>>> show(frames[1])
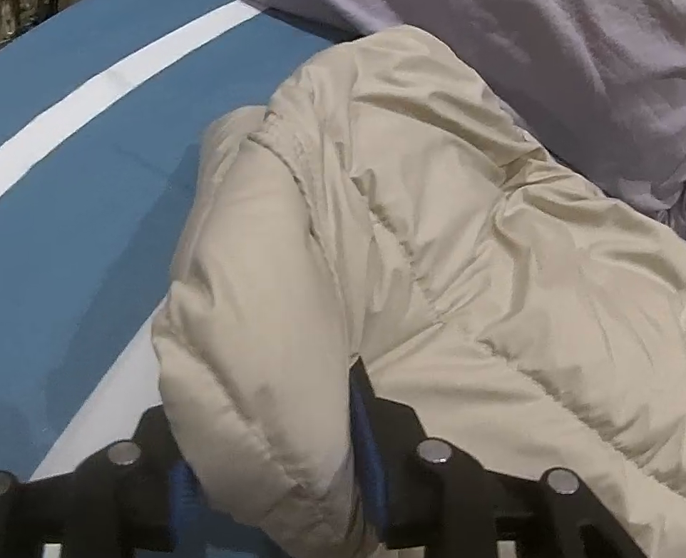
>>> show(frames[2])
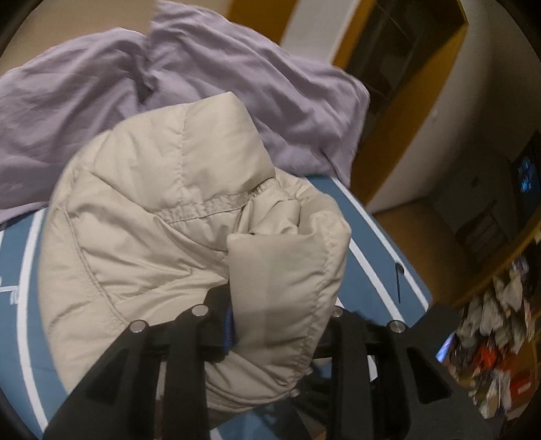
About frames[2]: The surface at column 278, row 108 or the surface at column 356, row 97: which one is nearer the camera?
The surface at column 278, row 108
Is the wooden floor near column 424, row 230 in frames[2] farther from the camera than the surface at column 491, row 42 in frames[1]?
Yep
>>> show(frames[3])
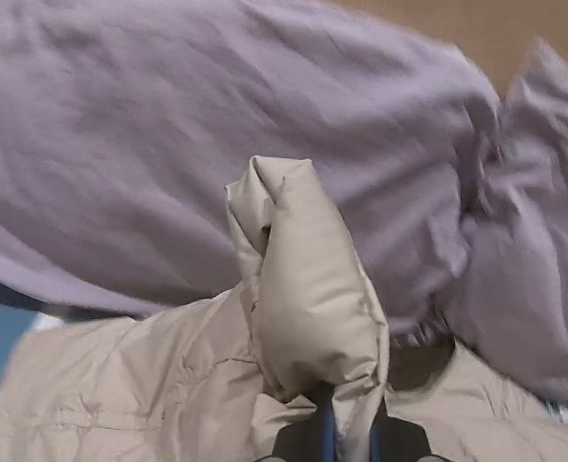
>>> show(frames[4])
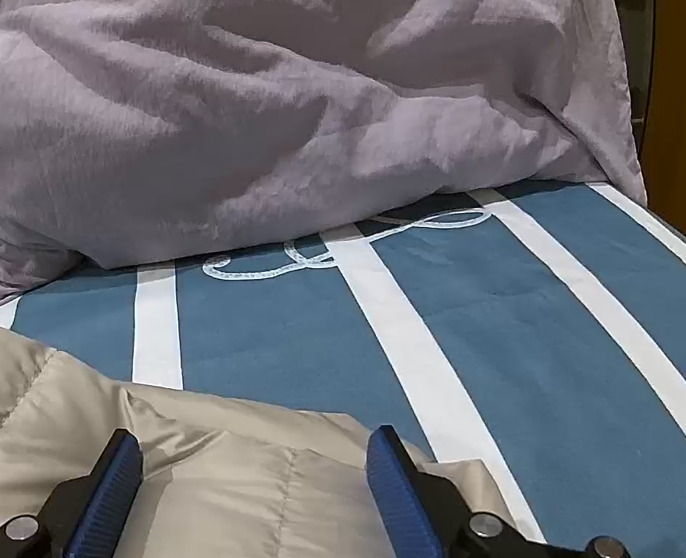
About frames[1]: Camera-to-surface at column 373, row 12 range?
33.9 centimetres
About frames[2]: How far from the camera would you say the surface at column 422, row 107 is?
99.0 centimetres
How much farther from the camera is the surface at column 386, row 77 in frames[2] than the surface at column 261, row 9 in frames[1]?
66.5 centimetres
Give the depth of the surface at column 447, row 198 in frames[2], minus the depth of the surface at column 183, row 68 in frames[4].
252.9 centimetres
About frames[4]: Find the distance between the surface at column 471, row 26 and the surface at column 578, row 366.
23.0 centimetres
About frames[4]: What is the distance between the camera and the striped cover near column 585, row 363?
21.2 centimetres
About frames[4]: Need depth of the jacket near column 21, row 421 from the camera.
10.0 centimetres
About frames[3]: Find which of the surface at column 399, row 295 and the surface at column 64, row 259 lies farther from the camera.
The surface at column 399, row 295
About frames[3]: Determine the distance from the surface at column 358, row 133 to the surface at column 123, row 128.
19.0 centimetres
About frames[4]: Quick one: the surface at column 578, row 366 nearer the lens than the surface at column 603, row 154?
Yep
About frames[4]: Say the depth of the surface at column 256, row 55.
24.4 centimetres
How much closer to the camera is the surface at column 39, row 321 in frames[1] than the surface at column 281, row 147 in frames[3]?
16.2 centimetres
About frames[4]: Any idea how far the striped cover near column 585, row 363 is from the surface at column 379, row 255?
14.4 centimetres
